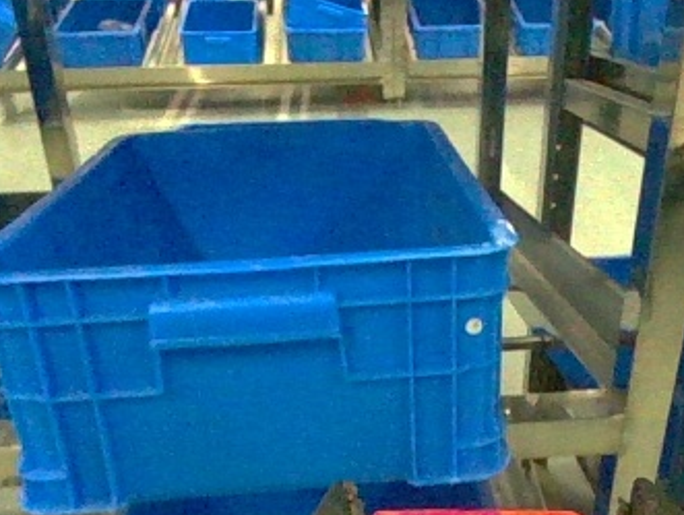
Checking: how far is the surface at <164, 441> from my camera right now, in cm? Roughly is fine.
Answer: The distance between the lens and the surface at <164, 441> is 52 cm.
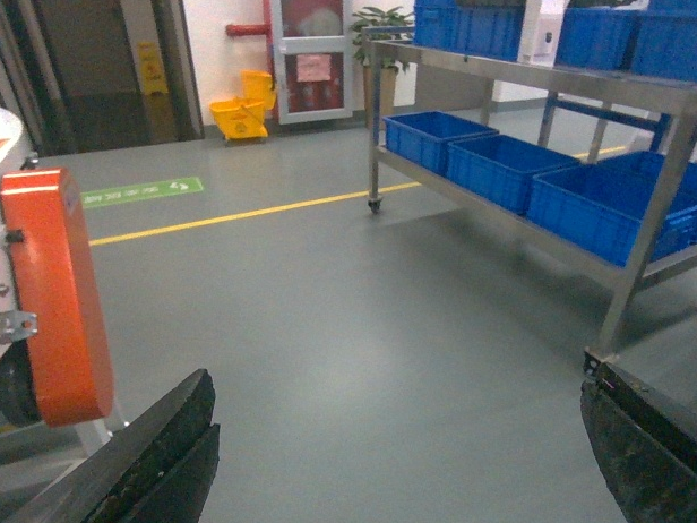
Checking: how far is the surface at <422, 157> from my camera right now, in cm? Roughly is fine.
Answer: The distance between the lens and the surface at <422, 157> is 211 cm.
